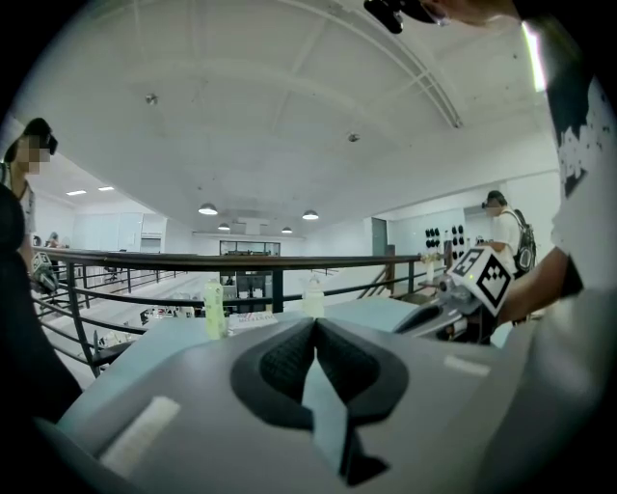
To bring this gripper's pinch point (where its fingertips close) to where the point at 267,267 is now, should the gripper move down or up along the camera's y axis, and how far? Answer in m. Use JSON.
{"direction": "down", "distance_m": 0.059}

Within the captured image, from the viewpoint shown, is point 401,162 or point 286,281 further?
point 286,281

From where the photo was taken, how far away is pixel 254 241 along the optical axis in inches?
258.39

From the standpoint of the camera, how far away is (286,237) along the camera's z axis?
6.718 m

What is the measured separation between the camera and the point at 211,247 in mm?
5940

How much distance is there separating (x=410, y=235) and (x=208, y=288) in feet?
18.871

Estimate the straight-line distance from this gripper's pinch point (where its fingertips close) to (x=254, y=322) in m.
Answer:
0.472

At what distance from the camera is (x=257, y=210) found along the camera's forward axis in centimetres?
649.1

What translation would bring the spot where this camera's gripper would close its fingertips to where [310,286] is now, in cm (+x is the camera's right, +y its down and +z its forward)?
(-1.2, 9.9, 43.9)

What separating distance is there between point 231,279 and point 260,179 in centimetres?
553.6

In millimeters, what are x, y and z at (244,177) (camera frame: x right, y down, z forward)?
(-2085, -2154, 4019)

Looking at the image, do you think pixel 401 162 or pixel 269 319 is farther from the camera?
pixel 401 162

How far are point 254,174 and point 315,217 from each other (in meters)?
2.366

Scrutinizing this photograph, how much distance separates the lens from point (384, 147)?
9.635 feet

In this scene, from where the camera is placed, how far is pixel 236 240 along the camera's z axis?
636.4 centimetres

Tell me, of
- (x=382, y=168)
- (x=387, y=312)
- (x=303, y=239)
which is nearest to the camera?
(x=387, y=312)

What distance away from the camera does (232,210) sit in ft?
19.971

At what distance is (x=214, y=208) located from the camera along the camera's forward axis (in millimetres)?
3478

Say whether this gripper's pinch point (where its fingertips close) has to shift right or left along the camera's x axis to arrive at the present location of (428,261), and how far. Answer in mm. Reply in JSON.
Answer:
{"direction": "right", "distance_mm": 1276}

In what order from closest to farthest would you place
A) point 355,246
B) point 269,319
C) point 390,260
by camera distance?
point 269,319 < point 390,260 < point 355,246

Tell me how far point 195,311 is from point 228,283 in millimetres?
2227

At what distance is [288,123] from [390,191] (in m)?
2.952

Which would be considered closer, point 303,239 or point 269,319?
point 269,319

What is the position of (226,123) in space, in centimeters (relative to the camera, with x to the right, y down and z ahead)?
(-170.8, -244.6, 213.5)

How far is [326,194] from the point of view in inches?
212.52

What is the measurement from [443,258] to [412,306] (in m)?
2.298

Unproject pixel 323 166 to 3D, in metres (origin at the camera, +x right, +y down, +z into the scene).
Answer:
(0.328, -2.284, 3.829)
